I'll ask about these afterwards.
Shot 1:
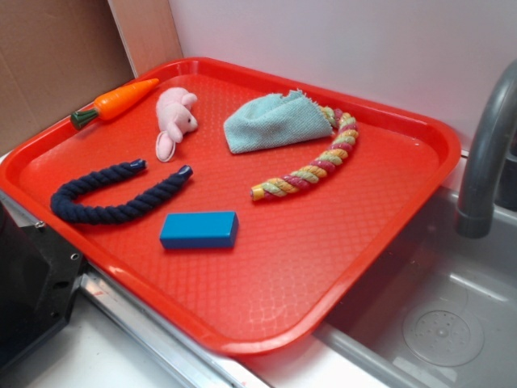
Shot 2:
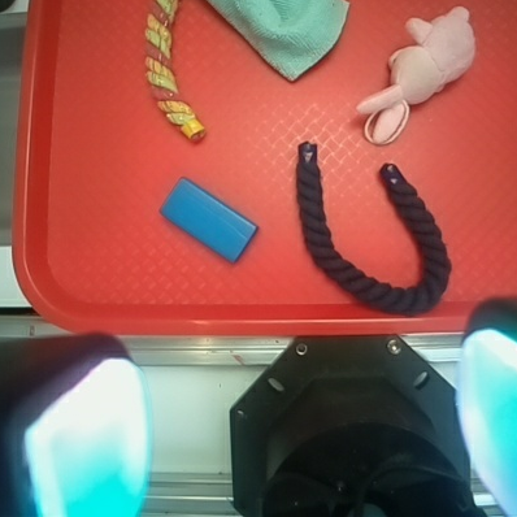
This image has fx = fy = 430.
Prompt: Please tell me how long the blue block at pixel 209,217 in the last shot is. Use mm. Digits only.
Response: 61

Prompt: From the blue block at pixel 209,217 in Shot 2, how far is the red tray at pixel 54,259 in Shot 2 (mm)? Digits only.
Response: 115

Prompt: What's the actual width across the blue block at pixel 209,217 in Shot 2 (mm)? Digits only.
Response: 28

